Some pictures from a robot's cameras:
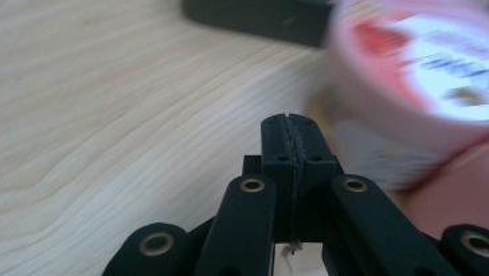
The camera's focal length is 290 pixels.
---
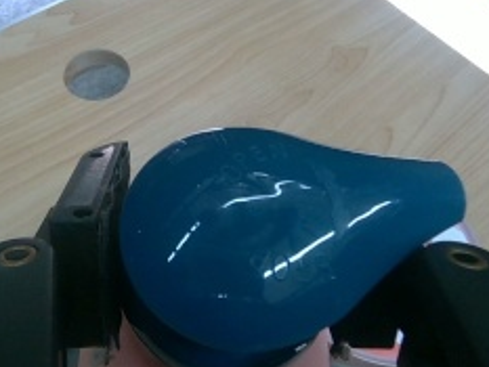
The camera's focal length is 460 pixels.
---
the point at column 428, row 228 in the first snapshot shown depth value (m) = 0.137
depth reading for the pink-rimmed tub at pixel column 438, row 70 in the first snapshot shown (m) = 0.121
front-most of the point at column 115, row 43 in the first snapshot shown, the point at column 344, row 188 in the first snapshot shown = point at column 344, row 188 in the first snapshot shown
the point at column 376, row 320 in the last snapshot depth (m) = 0.086
